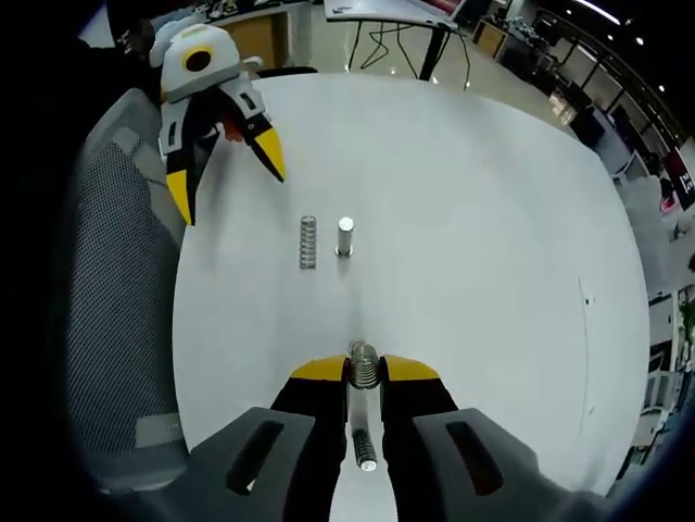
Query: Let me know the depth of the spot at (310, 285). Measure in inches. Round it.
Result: 8
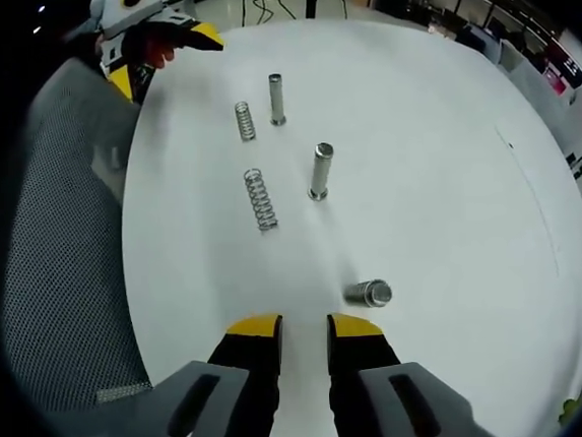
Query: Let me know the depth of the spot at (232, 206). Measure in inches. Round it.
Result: 7
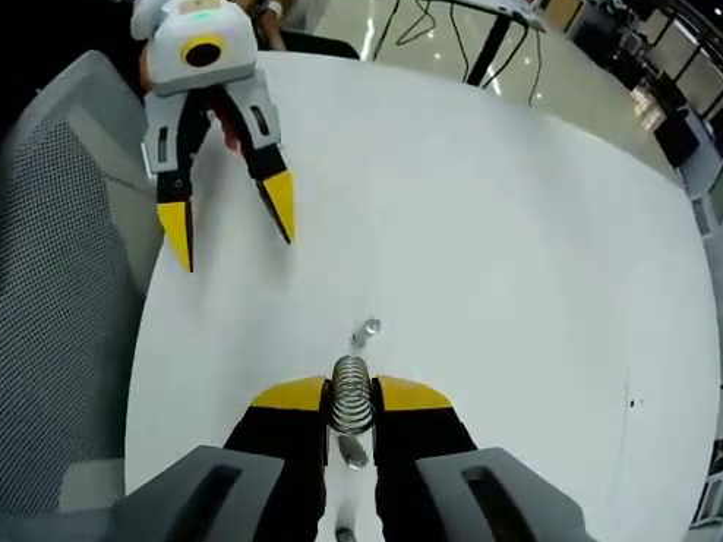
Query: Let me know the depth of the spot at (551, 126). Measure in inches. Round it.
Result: 17
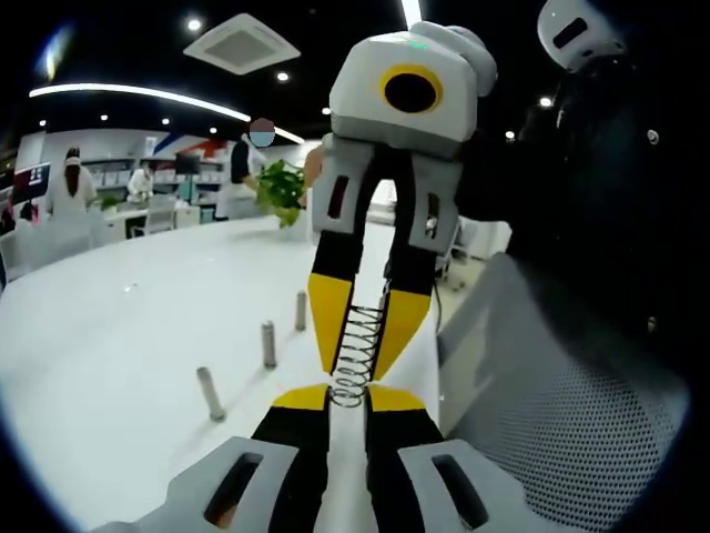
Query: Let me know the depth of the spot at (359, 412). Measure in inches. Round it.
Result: 8
